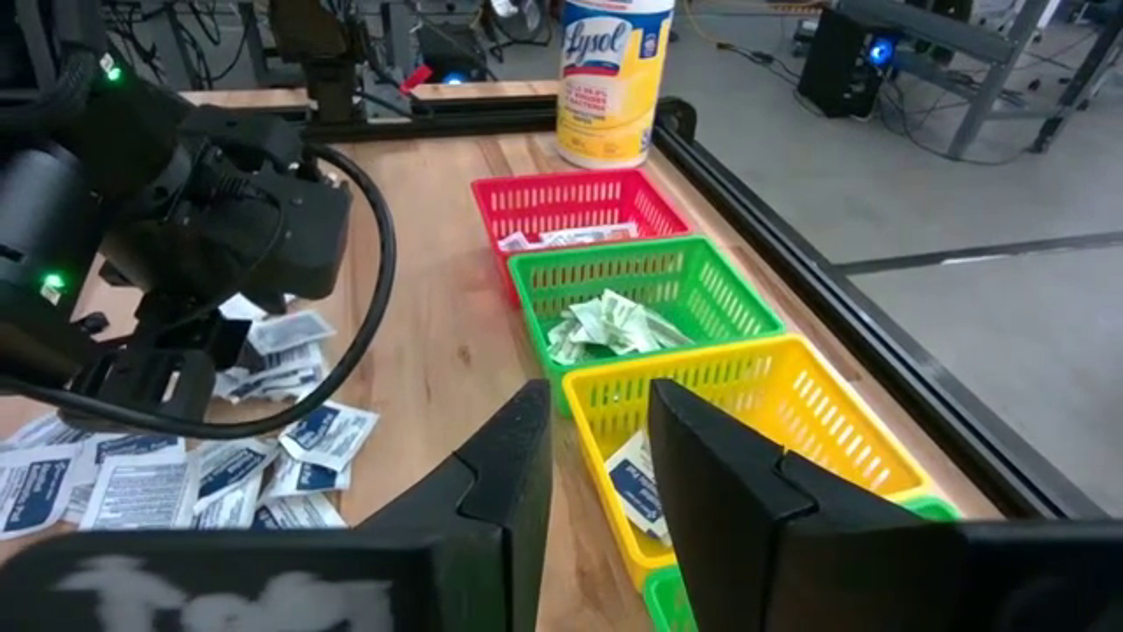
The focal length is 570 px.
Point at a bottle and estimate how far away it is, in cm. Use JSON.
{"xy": [618, 32], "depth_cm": 53.3}
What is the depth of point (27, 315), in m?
0.163
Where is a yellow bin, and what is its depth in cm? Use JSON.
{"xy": [765, 378], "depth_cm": 35.5}
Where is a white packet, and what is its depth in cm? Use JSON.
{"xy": [321, 439], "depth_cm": 32.6}
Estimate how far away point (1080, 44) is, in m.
3.356
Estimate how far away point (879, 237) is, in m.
2.292
